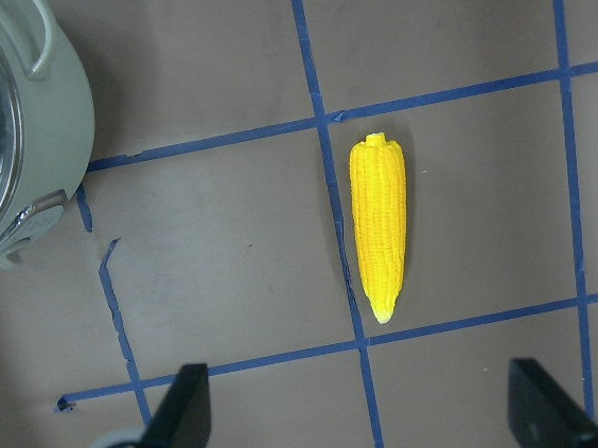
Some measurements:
Could you tell me whether the cob would fit into a gap 9 centimetres wide?
[A] No [B] Yes
B
How far away does the cob sit from the point where this was shot?
[A] 44 centimetres [B] 69 centimetres
A
how long is the cob actually, not in the image
[A] 39 centimetres [B] 19 centimetres [C] 4 centimetres [D] 9 centimetres
B
